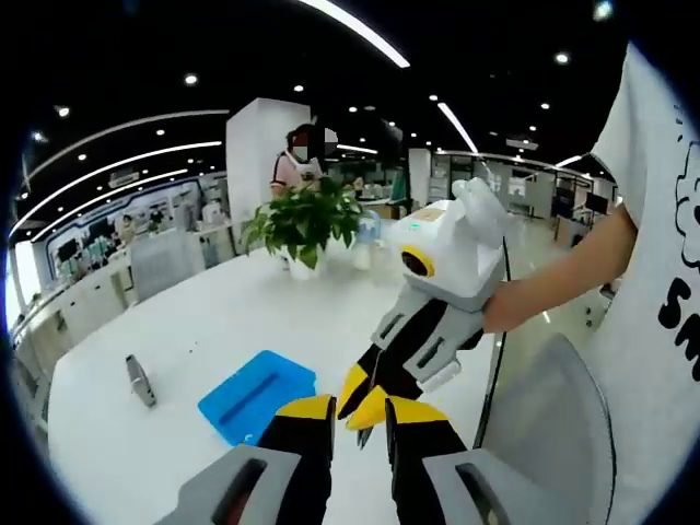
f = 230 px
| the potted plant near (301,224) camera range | 59 cm |
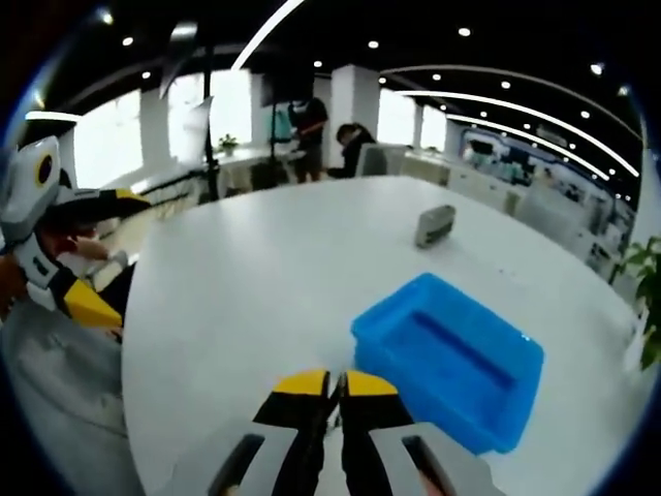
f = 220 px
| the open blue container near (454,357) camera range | 19 cm |
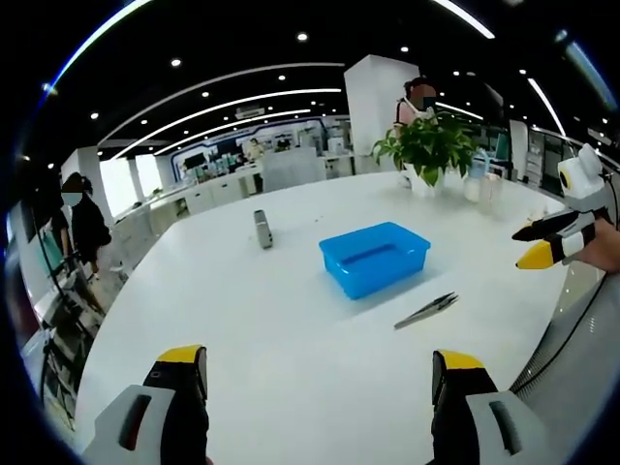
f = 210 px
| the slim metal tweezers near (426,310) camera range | 26 cm |
